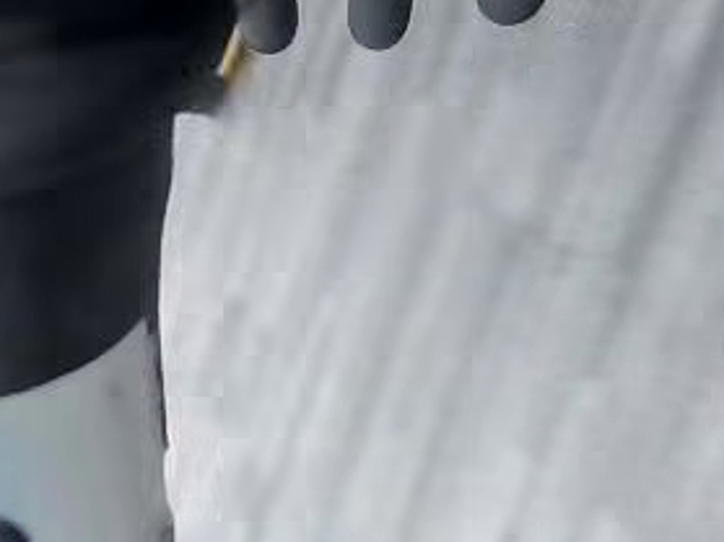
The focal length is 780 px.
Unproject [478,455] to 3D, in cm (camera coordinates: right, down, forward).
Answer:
(11.9, 18.9, 86.7)

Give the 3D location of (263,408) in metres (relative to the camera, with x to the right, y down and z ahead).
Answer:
(-0.144, 0.194, 1.145)

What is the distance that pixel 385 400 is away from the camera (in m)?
0.973

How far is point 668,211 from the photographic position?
2.443 ft

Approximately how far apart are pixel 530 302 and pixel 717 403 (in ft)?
0.656

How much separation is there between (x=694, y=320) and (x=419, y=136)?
400 mm

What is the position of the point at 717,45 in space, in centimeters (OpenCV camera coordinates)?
(32.1, -20.7, 72.7)

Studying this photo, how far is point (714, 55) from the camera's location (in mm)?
728

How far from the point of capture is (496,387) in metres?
0.859

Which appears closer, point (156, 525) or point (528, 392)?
point (156, 525)

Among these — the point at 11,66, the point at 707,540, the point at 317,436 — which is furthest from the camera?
the point at 317,436

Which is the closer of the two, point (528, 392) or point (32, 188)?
point (32, 188)

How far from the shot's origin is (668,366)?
73.0cm

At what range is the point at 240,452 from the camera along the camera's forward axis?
3.858ft

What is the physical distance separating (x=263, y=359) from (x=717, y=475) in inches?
25.11

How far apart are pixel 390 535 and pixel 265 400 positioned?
0.941ft

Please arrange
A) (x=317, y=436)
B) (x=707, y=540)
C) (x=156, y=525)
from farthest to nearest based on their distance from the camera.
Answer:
(x=317, y=436) > (x=707, y=540) > (x=156, y=525)

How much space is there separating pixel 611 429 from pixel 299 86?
26.89 inches

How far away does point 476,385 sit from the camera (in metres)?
0.880

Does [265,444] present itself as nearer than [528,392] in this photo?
No

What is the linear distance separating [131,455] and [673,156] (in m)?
0.759

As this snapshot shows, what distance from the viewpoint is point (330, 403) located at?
1.045m

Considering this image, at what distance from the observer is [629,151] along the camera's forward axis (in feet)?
2.548
